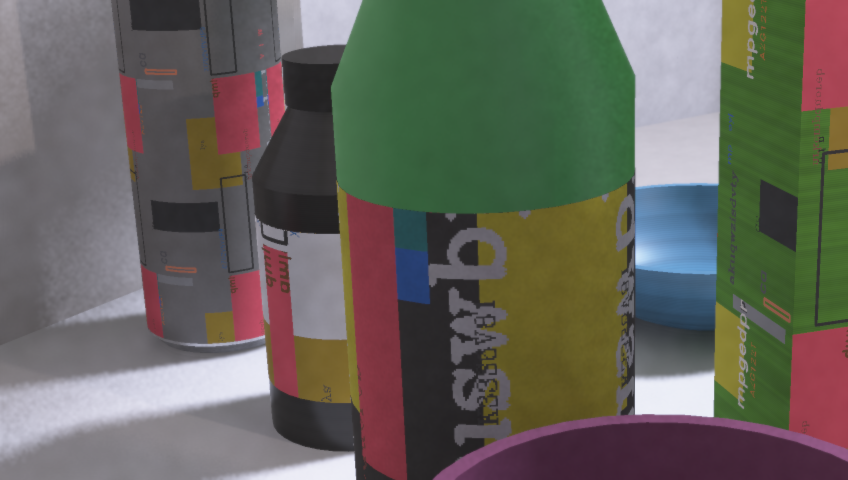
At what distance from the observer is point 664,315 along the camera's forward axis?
453 millimetres

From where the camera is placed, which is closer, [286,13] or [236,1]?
[236,1]

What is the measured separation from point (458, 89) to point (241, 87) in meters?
0.218

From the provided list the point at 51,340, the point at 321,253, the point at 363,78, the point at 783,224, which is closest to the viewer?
the point at 363,78

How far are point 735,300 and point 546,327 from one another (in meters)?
0.132

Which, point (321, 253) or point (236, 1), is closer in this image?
point (321, 253)

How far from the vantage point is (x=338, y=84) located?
0.254m

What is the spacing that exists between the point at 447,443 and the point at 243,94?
216mm

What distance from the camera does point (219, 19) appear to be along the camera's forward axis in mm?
434

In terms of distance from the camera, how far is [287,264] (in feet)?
1.256

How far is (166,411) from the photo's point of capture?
0.426 m

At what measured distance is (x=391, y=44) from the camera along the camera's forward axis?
0.242 metres

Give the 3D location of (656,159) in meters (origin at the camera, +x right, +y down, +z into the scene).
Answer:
(0.579, -0.200, 3.486)

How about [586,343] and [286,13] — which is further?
[286,13]

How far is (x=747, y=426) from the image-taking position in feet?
0.710

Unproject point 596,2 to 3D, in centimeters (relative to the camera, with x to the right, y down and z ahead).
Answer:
(3.1, -4.2, 24.9)

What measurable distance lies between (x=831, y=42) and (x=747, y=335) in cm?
8.2

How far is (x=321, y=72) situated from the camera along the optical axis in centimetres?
37.3

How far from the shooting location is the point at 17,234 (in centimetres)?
48.4

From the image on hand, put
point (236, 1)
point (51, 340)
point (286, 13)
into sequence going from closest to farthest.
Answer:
point (236, 1)
point (51, 340)
point (286, 13)

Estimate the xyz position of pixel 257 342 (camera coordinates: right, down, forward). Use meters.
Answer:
(-0.056, 0.034, 0.470)

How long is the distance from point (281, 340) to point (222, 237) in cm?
7.2

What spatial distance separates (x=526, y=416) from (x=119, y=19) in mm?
245
